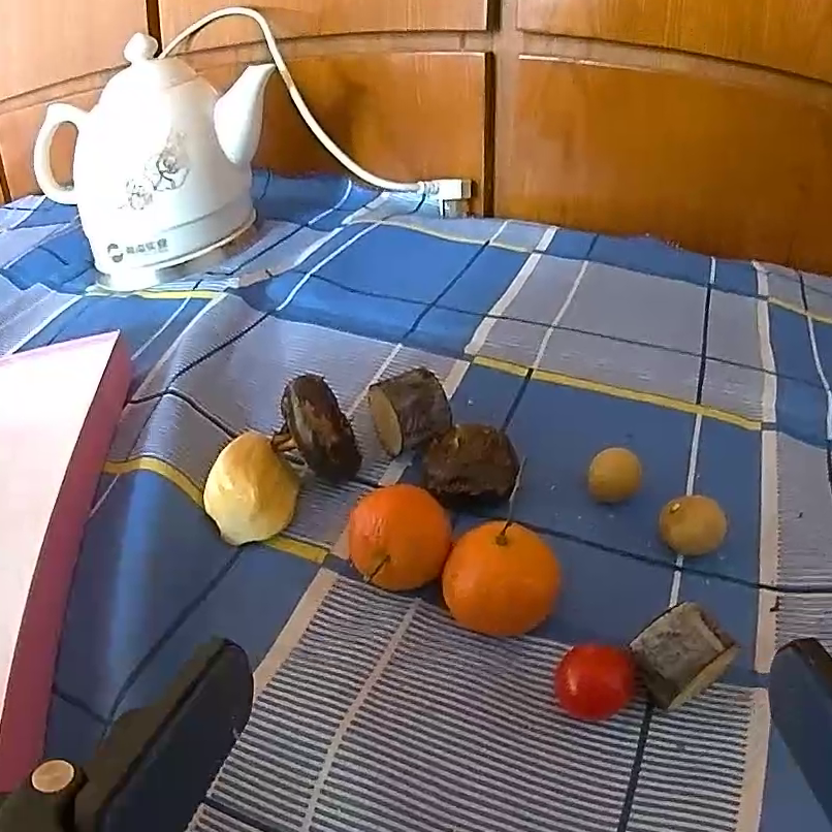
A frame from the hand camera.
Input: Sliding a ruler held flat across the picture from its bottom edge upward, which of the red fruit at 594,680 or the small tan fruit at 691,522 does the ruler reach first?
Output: The red fruit
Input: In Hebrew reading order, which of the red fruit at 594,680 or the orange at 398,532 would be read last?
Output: The orange
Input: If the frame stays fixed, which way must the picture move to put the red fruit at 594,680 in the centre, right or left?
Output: Left
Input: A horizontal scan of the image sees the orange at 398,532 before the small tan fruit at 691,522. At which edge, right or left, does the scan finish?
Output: Right
